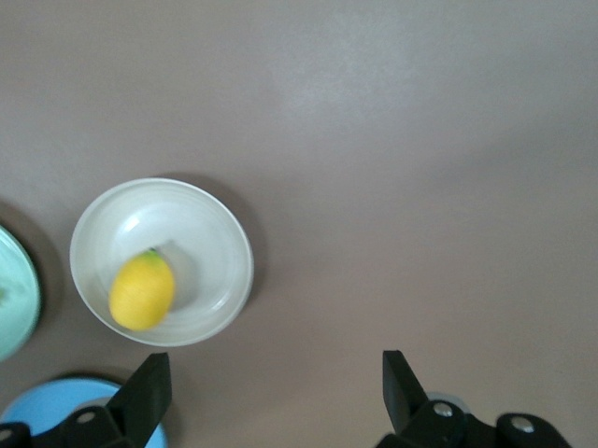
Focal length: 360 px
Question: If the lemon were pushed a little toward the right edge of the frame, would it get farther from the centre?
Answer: no

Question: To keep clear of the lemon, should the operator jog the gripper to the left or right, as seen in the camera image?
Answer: right

